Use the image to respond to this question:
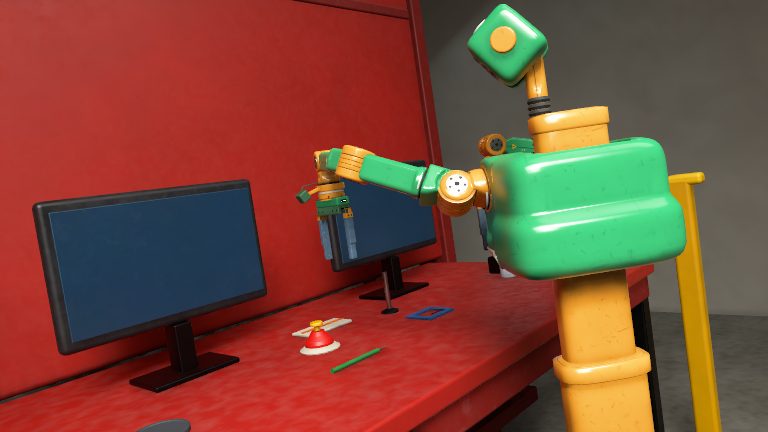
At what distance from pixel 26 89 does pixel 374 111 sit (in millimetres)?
1429

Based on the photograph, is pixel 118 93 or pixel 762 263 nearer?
pixel 118 93

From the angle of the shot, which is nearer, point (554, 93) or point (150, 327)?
point (150, 327)

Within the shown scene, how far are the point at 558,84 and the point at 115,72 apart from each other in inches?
131.66

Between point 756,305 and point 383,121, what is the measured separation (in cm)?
274.0

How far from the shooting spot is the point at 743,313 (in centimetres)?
369.6

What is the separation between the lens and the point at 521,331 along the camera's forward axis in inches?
57.72

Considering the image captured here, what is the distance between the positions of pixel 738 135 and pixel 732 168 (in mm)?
207

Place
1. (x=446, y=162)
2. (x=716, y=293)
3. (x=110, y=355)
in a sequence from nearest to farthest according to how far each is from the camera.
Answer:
(x=110, y=355)
(x=716, y=293)
(x=446, y=162)

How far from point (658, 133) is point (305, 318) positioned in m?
2.991

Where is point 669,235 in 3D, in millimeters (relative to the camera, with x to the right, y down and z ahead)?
(441, 30, 886)

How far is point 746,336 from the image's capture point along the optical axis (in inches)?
130.54

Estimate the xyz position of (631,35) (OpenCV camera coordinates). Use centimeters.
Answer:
(168.8, -123.1, 391.1)

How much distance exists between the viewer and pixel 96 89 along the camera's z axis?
5.772 feet

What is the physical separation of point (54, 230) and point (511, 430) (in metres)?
2.064

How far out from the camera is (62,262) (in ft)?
4.304

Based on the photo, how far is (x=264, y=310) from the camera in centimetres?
214.9

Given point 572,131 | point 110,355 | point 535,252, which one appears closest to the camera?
point 535,252

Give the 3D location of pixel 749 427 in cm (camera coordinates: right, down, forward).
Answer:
(146.8, 85.0, 230.3)

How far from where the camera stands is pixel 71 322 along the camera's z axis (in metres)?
1.317

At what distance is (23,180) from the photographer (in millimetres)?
1599

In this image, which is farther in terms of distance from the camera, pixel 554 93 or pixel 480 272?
pixel 554 93

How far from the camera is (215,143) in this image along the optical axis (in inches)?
80.57
